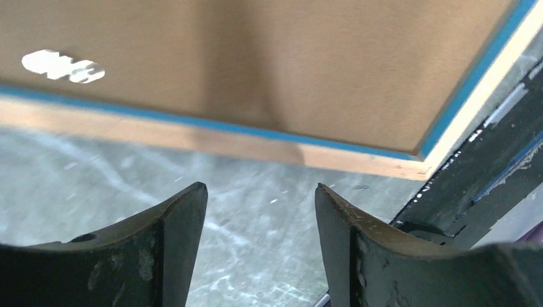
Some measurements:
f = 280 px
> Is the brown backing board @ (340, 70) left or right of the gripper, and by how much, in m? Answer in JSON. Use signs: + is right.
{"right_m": 0.042}
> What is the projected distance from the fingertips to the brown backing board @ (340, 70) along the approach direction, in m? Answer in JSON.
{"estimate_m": 0.046}
